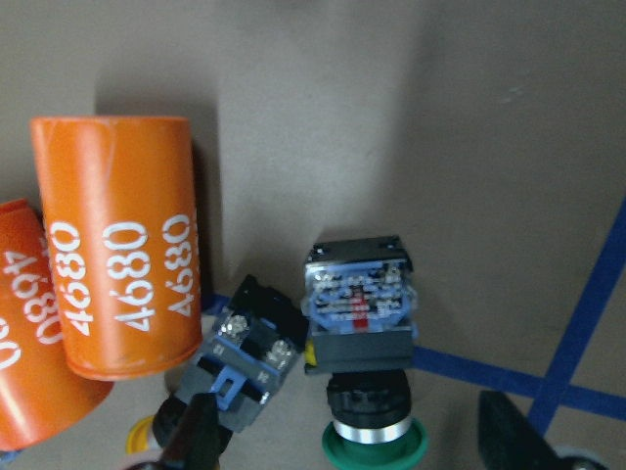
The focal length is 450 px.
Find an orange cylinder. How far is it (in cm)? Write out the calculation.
Location: (122, 245)
Opposite edges: (109, 116), (133, 378)
Apparent size = sqrt((133 - 109)^2 + (378 - 116)^2) = 263 px
Real size: about 8.0 cm
Depth = focal length * real size / apparent size = 450 * 8.0 / 263 = 13.7 cm
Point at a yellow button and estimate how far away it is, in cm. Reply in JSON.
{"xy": [245, 352], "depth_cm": 14.6}
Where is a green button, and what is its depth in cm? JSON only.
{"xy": [360, 313], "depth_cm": 14.5}
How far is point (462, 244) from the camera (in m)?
0.165
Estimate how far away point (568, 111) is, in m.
0.149
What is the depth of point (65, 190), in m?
0.128
